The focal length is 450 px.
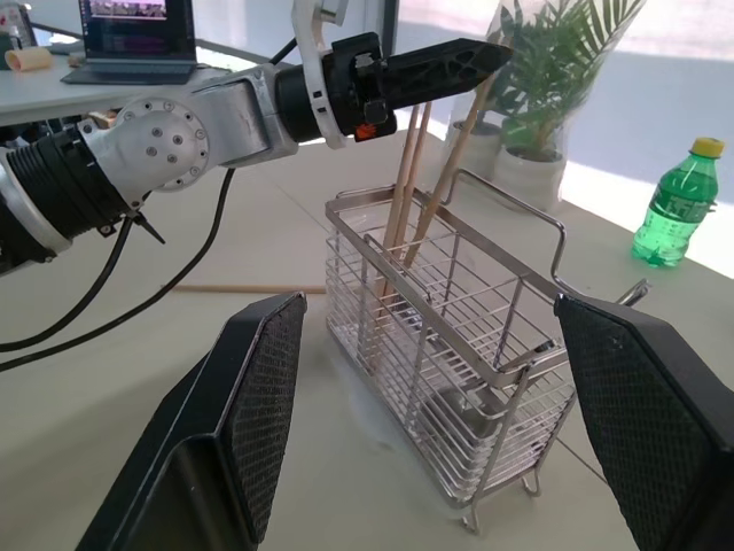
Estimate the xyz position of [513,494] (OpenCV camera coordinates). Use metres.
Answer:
(0.106, 0.153, 0.314)

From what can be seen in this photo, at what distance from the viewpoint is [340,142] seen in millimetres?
296

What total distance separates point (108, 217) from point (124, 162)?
3.7cm

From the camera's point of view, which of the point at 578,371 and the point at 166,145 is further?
the point at 166,145

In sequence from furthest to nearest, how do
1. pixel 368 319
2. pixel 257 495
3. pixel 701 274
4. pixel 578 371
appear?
pixel 701 274
pixel 368 319
pixel 578 371
pixel 257 495

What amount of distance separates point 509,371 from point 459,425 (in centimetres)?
9.2

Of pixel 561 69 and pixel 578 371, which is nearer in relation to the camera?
pixel 578 371

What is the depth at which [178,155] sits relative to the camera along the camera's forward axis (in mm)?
272

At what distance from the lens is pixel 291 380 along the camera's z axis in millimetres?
91

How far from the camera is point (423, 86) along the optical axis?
27.3cm

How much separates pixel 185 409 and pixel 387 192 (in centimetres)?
30.7

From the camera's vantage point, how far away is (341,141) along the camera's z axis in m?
0.30

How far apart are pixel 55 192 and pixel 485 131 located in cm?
61.4

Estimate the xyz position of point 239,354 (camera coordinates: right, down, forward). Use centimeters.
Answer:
(-1.9, 1.2, 6.9)

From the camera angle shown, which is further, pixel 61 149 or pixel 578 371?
pixel 61 149

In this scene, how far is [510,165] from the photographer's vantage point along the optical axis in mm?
662

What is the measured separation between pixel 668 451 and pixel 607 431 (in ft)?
0.05

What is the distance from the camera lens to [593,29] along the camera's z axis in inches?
23.61

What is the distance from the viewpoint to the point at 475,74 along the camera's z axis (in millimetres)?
267

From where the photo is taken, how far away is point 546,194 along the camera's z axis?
672 millimetres

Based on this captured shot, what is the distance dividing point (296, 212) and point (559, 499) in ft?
1.49

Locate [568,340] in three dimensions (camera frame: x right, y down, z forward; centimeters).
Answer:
(4.4, 1.4, 9.5)

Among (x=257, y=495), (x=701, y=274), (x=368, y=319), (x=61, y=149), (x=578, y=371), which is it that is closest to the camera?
(x=257, y=495)
